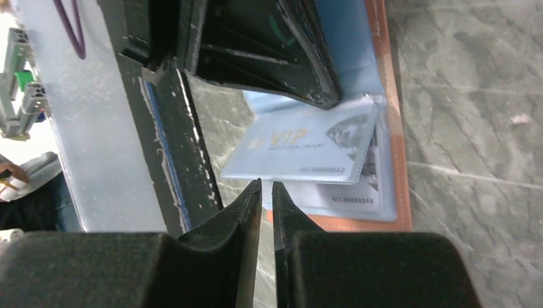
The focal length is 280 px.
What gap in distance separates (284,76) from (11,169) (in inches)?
39.78

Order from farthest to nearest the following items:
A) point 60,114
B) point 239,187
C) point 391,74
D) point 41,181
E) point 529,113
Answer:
point 41,181 → point 60,114 → point 239,187 → point 391,74 → point 529,113

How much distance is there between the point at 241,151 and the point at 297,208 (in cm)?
9.8

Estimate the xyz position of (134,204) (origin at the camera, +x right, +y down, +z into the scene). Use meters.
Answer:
(-0.207, 0.075, 0.401)

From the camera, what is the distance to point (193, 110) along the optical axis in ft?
0.876

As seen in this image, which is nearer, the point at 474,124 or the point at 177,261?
the point at 177,261

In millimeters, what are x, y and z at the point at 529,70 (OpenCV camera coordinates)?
(104, -34, 113)

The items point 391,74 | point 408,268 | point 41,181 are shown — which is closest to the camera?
point 408,268

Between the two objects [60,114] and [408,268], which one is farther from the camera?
[60,114]

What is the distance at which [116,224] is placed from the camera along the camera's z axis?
47.4 cm

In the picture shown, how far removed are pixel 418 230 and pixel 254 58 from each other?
0.424 ft

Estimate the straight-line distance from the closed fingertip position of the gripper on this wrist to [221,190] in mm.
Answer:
124

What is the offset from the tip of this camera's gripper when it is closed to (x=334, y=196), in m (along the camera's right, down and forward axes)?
(0.043, 0.009, 0.031)

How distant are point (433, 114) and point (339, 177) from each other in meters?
0.059

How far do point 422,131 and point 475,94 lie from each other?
0.092 feet

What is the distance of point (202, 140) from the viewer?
0.268m

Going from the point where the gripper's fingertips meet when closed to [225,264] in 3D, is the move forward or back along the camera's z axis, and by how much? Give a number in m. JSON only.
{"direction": "back", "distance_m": 0.097}

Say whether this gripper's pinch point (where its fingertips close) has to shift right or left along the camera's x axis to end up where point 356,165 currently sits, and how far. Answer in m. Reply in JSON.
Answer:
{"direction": "right", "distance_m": 0.042}

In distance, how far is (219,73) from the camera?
141 mm

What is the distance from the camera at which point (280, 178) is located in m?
0.151

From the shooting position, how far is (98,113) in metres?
0.416

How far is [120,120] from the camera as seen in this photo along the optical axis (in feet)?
1.211

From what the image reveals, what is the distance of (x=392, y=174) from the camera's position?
6.18 inches

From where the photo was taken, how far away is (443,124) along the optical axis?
13.7 cm

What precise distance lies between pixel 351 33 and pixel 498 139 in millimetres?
88

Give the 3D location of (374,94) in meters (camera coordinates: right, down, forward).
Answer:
(0.054, -0.032, 0.152)

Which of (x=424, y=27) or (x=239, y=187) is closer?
(x=424, y=27)
